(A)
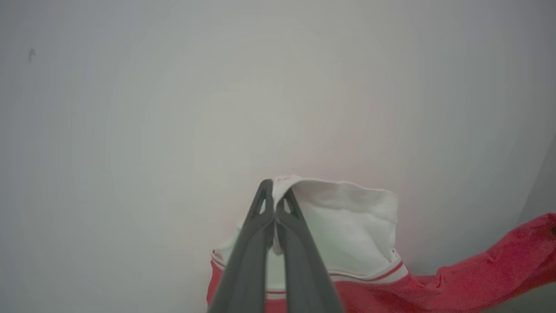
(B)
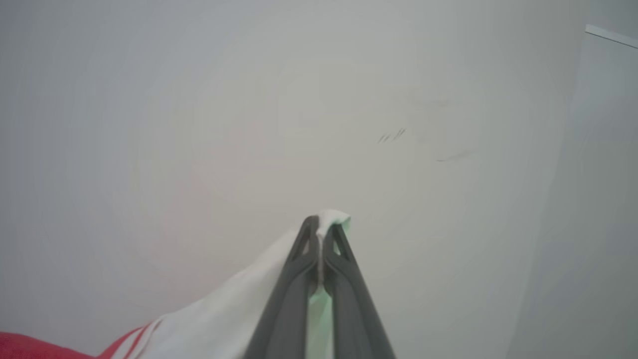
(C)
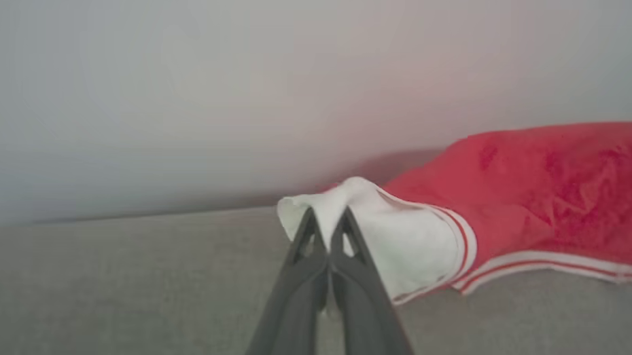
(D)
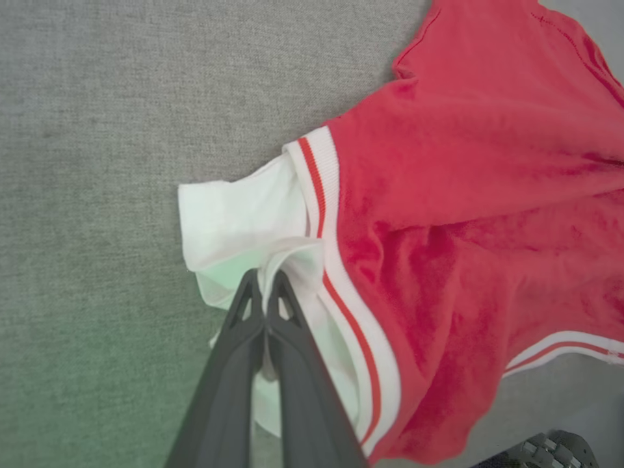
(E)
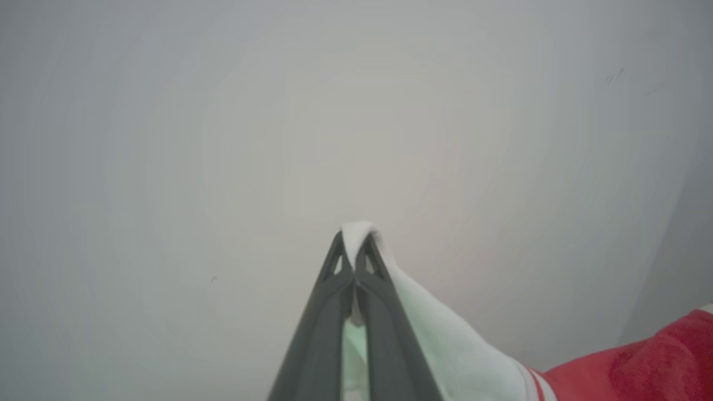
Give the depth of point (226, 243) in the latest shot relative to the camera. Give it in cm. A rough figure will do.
31 cm
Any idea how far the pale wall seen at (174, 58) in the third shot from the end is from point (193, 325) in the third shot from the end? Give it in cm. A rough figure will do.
20 cm
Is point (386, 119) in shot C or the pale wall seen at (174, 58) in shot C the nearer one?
the pale wall seen at (174, 58) in shot C
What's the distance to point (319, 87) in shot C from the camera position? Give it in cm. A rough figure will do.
31 cm
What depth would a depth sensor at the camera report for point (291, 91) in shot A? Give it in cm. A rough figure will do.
19 cm
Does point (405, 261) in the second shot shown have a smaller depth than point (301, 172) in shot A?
no
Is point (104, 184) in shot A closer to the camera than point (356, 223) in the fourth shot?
no
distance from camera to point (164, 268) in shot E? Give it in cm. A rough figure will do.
31 cm
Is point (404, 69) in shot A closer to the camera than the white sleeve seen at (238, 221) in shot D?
no
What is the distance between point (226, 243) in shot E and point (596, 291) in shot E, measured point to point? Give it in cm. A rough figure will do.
54 cm
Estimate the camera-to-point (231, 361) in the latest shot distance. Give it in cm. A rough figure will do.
35 cm
